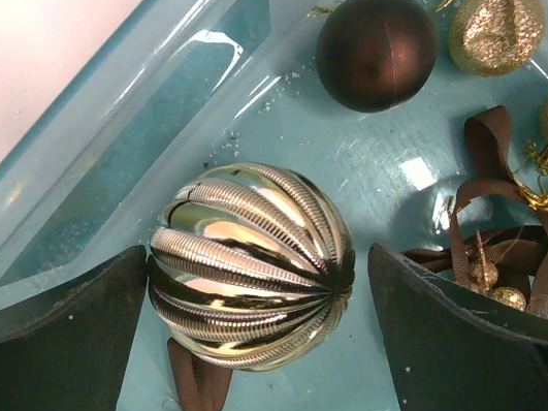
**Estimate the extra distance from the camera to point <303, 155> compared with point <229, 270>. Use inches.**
3

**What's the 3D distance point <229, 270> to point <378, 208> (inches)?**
4

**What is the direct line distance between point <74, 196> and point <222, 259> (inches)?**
2

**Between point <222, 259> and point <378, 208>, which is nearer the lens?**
point <222, 259>

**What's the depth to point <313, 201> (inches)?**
5

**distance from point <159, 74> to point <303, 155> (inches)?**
4

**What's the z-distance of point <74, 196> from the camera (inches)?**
5

